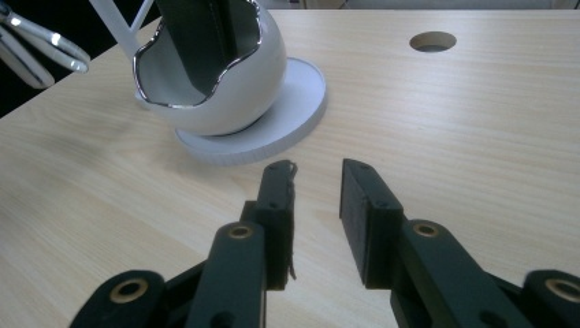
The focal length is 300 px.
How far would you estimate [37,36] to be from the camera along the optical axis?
0.273m

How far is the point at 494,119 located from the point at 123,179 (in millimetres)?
338

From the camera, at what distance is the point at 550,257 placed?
0.158 meters

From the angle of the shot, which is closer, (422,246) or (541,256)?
(422,246)

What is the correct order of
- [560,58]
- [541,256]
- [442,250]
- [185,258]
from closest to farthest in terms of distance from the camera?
1. [442,250]
2. [541,256]
3. [185,258]
4. [560,58]

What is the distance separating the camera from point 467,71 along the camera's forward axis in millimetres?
282

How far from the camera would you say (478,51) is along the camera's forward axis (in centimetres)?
30.2

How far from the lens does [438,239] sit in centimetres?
6.5

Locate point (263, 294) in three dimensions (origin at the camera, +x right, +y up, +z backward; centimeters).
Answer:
(-0.5, -2.5, -5.7)

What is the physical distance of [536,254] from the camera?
0.160 metres

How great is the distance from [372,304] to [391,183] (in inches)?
3.38

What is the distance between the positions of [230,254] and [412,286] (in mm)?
41

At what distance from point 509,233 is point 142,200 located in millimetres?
281

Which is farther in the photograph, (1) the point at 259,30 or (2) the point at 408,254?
(1) the point at 259,30

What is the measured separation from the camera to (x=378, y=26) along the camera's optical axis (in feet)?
1.264

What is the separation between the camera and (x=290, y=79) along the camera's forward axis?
1.050 feet

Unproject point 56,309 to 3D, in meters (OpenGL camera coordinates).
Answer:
(-0.169, -0.106, -0.215)

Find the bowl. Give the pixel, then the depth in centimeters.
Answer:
[233, 88], 22.0 centimeters
